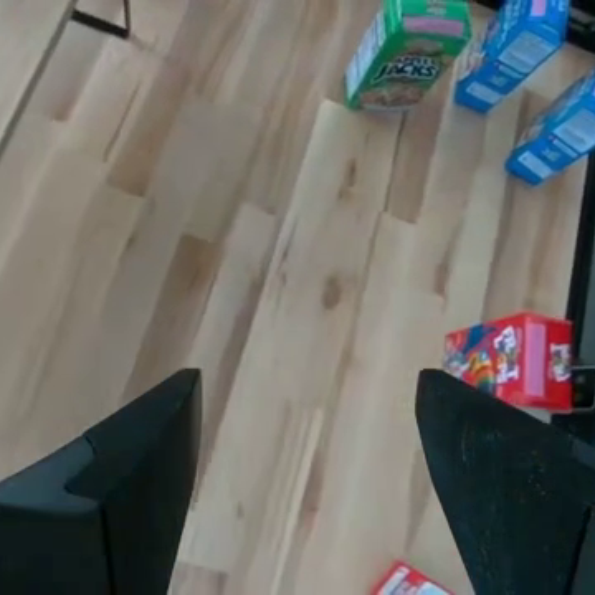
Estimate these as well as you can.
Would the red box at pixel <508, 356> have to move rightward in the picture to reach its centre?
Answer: no
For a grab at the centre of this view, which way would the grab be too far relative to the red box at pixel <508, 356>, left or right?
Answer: left
